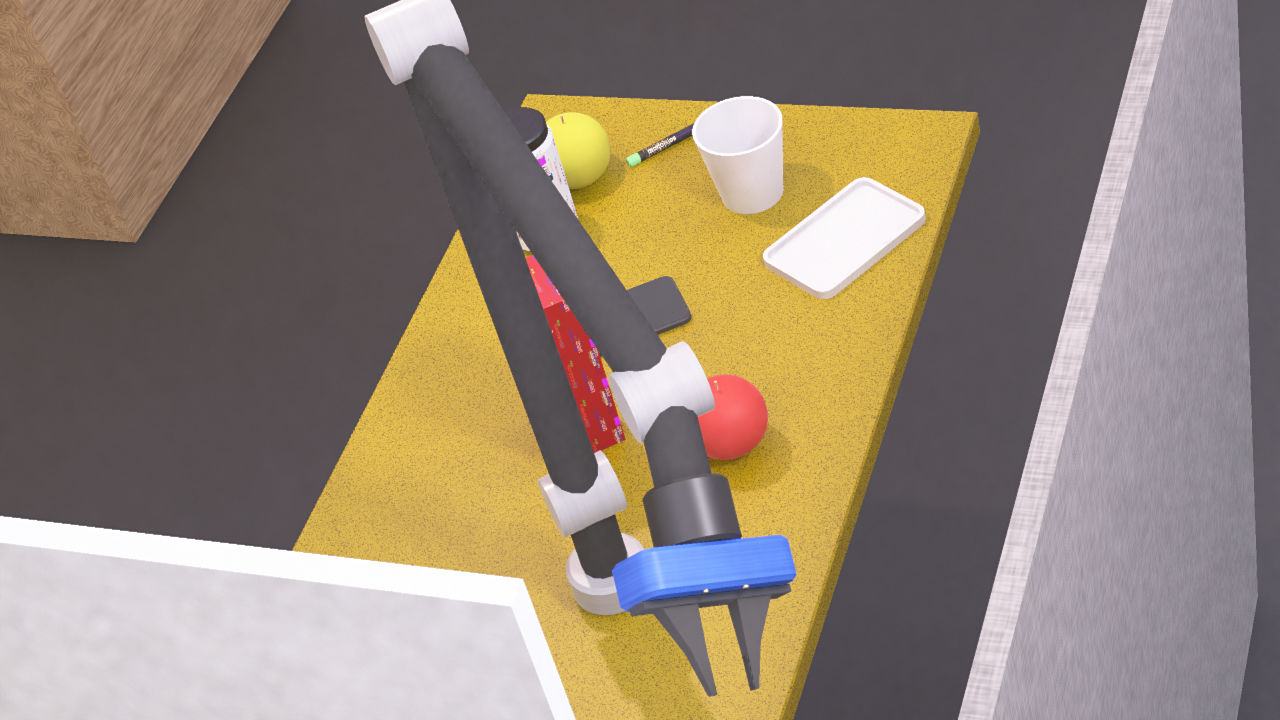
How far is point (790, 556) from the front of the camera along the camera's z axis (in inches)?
64.62

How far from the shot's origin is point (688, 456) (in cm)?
163.2

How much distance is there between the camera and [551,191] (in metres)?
1.66

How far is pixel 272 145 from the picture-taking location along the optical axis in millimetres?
3874

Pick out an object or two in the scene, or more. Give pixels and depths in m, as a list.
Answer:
- cup (743, 152): 2.282 m

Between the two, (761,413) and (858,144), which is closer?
(761,413)

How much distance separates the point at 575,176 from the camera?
7.858 feet

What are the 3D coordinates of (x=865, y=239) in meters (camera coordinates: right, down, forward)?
(0.220, -0.118, 2.286)

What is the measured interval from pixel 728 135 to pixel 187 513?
1.27 m

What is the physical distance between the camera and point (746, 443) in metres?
2.08

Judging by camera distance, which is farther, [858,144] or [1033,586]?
[858,144]

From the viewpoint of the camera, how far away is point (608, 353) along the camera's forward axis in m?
1.65

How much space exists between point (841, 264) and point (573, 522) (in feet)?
1.55

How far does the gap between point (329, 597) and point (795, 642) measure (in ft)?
2.13

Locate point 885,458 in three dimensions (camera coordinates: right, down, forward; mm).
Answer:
(326, 131, 3105)

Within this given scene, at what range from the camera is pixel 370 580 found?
1382 mm

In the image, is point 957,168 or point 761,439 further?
point 957,168

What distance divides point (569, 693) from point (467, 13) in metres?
2.25
